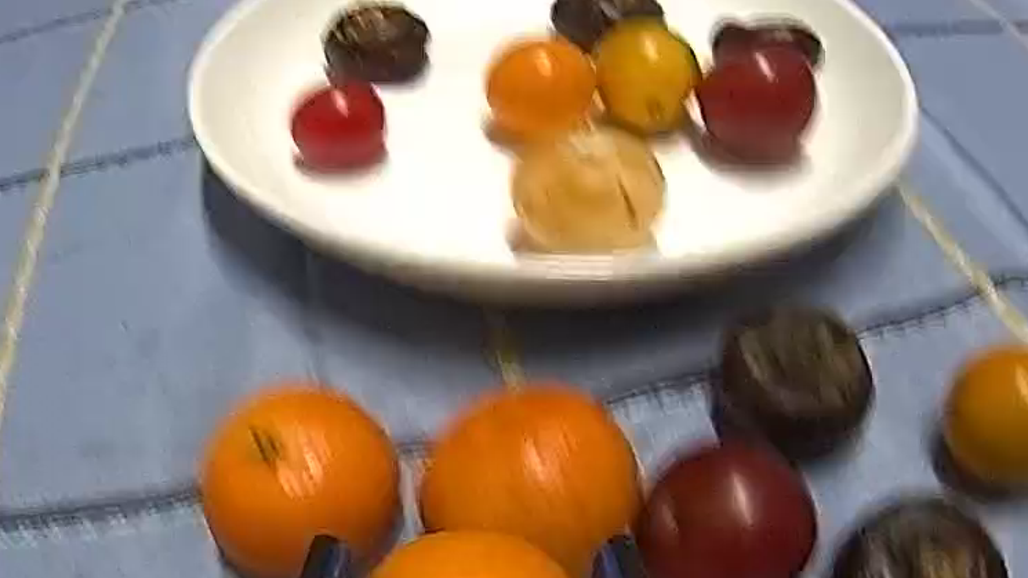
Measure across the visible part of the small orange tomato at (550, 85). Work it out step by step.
Real span ~ 3.7 cm
Opposite edges: (487, 101), (595, 74)
Span in pixels = sqrt((595 - 487)**2 + (101 - 74)**2) = 111 px
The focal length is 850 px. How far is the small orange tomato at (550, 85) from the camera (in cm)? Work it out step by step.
Distance from the camera = focal length * real span / span in pixels = 850 * 3.7 / 111 = 28.3 cm
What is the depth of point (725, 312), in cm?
23.6
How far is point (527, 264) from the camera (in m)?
0.200
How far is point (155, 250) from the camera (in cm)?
27.2
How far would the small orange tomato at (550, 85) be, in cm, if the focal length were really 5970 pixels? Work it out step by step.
Distance from the camera = focal length * real span / span in pixels = 5970 * 3.7 / 111 = 199.0 cm
